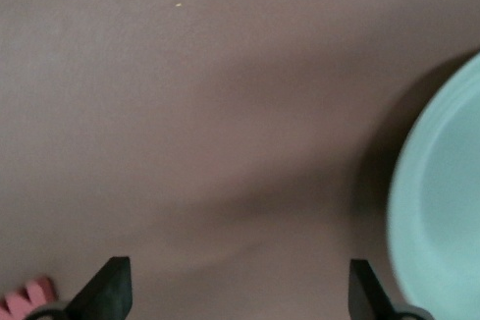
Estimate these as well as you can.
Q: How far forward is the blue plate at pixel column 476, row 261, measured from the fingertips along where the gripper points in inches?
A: 2.5 in
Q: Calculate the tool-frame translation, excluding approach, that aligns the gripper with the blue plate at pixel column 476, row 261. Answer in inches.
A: Right: 5.5 in; down: 1.1 in
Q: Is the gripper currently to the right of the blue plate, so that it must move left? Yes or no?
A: No
